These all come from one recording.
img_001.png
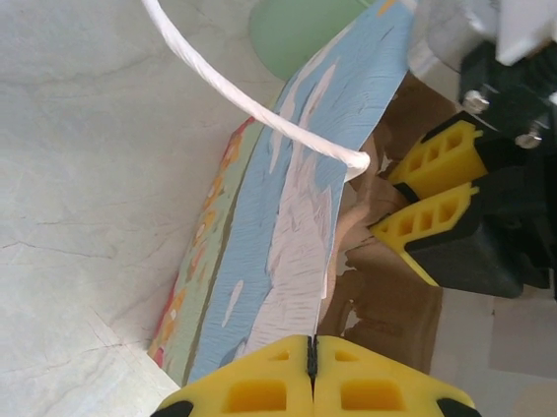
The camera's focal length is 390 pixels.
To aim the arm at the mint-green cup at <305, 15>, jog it 0.3cm left and 7.9cm up.
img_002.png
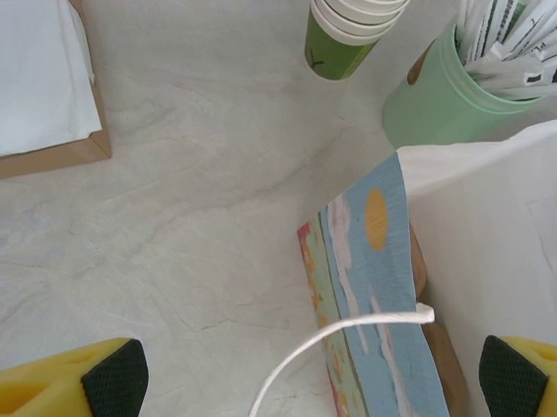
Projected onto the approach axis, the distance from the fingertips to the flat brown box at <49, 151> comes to 26.4cm.
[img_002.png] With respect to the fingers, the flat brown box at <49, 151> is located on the left.
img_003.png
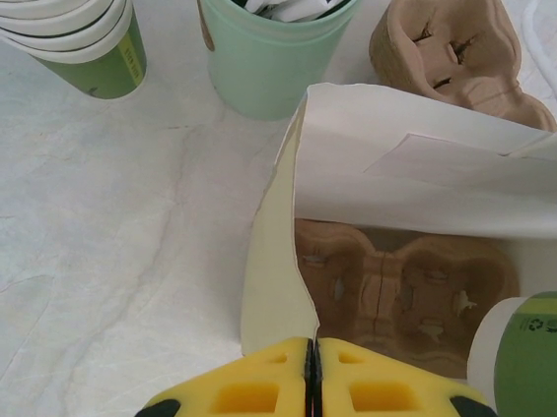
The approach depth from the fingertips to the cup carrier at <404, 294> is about 19.6cm.
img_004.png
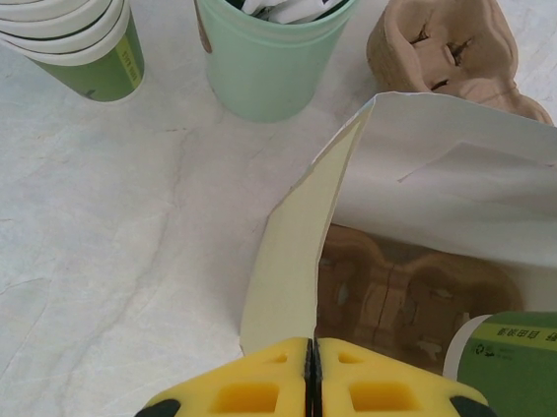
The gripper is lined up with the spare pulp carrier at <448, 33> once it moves 12.6cm right and 6.5cm up.
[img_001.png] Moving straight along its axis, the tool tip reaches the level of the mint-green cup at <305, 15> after 30.7cm.
